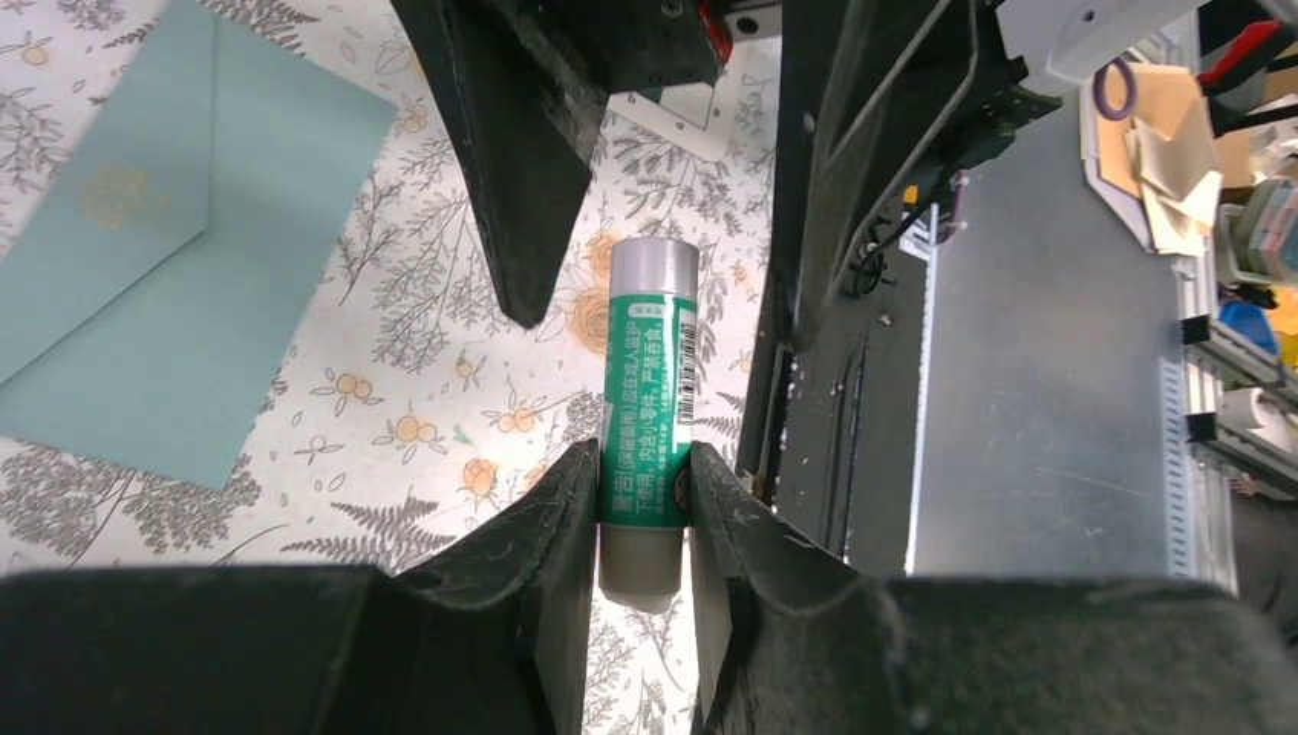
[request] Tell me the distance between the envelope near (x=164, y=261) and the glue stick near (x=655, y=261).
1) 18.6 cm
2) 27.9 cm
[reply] 2
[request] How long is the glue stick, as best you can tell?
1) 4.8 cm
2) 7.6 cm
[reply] 2
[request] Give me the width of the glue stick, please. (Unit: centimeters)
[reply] 1.8 cm
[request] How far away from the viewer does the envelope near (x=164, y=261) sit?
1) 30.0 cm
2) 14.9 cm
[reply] 1
